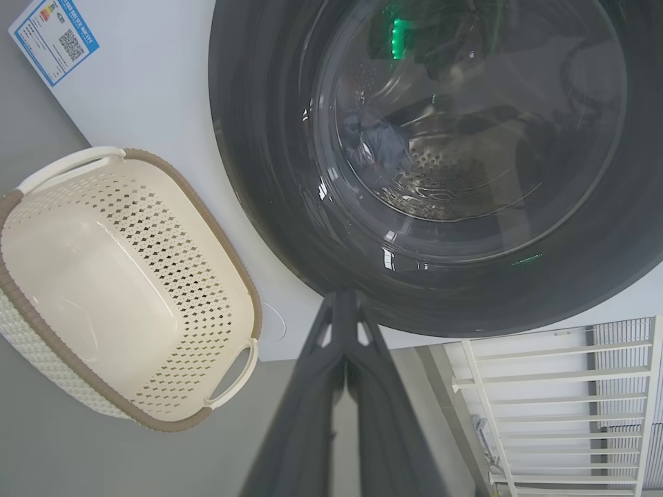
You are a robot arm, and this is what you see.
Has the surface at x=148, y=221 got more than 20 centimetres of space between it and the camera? yes
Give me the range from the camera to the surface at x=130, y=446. roughly 42.2 centimetres
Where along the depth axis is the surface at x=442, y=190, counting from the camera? roughly 39.0 centimetres
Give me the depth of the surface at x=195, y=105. roughly 37.9 centimetres
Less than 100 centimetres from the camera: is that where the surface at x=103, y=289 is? yes
